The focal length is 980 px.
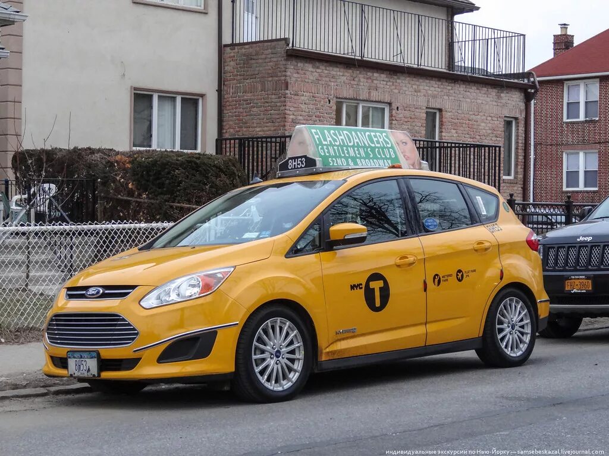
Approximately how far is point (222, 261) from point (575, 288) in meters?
5.24

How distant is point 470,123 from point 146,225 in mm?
12878

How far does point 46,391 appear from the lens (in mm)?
8125

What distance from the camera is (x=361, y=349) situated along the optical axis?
25.7 feet

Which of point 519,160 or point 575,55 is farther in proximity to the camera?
point 575,55

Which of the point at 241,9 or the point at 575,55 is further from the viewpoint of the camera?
the point at 575,55

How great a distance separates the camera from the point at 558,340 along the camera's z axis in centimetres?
1162

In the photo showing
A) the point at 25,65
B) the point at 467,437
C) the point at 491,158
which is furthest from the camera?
the point at 491,158

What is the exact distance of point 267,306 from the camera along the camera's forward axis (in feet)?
23.7

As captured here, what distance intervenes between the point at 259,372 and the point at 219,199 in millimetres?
2163

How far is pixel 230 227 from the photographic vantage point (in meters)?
7.98

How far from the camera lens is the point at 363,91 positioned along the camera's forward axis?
68.0 feet

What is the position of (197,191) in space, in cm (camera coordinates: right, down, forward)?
(-166, -57, 1523)

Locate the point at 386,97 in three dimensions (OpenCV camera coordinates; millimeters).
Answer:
(1764, -2828, 21141)

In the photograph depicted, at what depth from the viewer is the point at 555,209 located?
24656mm

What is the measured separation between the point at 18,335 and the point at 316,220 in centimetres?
440

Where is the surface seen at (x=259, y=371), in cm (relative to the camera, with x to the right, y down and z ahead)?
(-33, 106, 723)

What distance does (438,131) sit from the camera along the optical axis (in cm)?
2244

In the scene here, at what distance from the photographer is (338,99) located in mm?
20438

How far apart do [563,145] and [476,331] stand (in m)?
38.4

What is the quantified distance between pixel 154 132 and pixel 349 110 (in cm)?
417

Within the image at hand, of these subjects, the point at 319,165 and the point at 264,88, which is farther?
the point at 264,88

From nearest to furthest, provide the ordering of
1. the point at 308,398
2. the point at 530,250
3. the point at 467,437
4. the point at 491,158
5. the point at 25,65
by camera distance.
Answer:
the point at 467,437, the point at 308,398, the point at 530,250, the point at 25,65, the point at 491,158
